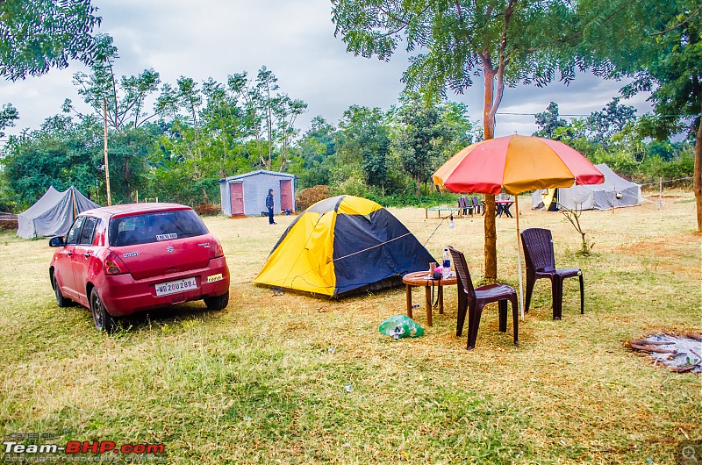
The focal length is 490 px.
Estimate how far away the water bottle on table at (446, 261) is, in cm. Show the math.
Edges: (445, 247), (446, 278)
Real size ~ 38.4 cm
Size in the image = sqrt((446 - 445)**2 + (278 - 247)**2) = 31 px
Distance = focal length * real size / size in the image = 490 * 38.4 / 31 = 607.0 cm
